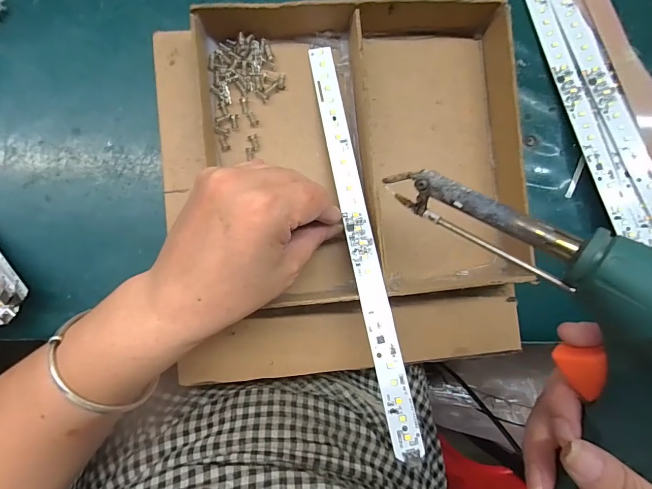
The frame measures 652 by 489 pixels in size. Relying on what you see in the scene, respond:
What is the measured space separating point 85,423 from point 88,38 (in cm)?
26.6

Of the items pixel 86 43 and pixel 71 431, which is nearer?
pixel 71 431

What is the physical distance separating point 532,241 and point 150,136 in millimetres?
257

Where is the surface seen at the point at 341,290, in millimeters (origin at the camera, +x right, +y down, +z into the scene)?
(11, 33, 268)

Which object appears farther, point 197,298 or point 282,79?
point 282,79

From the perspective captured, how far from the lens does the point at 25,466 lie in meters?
0.204

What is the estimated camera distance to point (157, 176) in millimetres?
269

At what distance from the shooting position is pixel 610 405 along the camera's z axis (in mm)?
173

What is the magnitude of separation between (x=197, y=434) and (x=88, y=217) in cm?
18.8

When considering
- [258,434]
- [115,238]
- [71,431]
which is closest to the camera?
[71,431]

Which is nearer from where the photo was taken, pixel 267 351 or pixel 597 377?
pixel 597 377

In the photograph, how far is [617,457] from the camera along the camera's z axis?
174mm

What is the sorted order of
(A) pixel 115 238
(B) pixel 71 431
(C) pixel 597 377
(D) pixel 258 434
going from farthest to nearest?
(D) pixel 258 434, (A) pixel 115 238, (B) pixel 71 431, (C) pixel 597 377

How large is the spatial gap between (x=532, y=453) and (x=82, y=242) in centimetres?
30.9

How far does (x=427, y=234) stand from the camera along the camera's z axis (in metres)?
0.277

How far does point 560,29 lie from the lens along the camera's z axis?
1.012 ft

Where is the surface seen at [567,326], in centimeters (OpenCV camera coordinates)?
(12.0, 4.1, 18.5)

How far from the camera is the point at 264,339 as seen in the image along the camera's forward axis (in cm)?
26.6

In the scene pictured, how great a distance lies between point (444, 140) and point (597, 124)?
12.5 centimetres

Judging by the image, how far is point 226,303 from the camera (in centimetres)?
18.7

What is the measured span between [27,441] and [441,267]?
28.0 centimetres

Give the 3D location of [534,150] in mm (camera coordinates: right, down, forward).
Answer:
(169, -76, 304)

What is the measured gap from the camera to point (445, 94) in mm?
295
